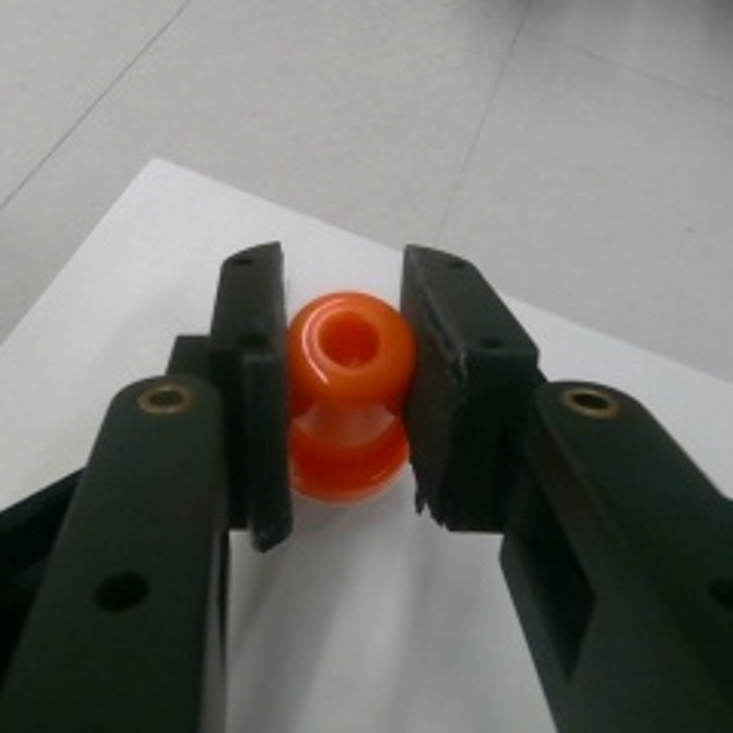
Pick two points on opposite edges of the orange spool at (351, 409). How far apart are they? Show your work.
Real span ≈ 3.1 cm
Opposite edges: (351, 294), (351, 499)
Span in the image = 499 - 294 = 205 px
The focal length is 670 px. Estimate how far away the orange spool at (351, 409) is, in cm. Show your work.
Depth = focal length · real span / span in the image = 670 · 3.1 / 205 = 10.1 cm
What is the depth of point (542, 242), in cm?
15.8
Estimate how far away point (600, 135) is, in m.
0.182
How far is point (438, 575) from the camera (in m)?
0.115
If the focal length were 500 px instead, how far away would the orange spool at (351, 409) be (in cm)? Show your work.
Depth = focal length · real span / span in the image = 500 · 3.1 / 205 = 7.6 cm
